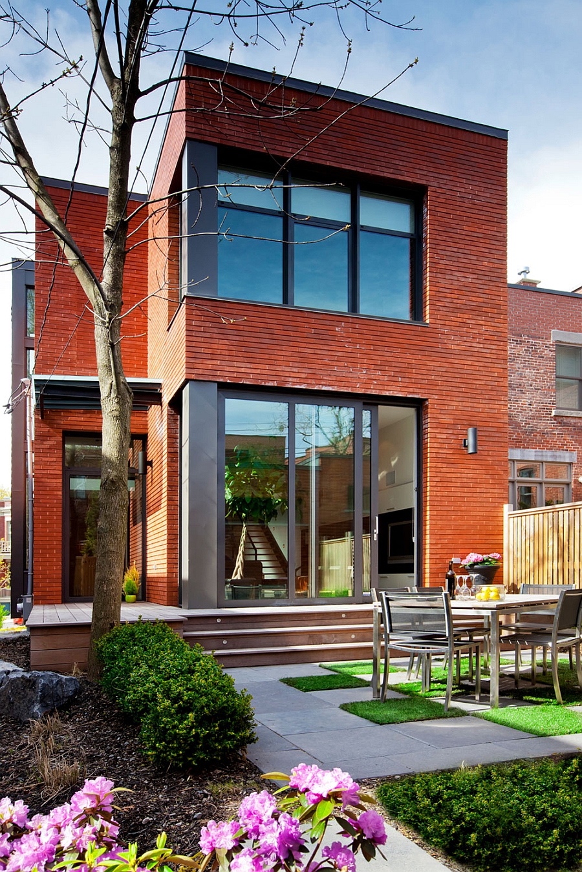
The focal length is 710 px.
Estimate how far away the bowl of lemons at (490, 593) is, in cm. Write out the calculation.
Opposite edges: (475, 593), (506, 592)
Real size: about 29.3 cm
Size in pixels = sqrt((506 - 475)^2 + (593 - 592)^2) = 31 px
Distance from the camera = focal length * real size / size in pixels = 710 * 29.3 / 31 = 671.1 cm
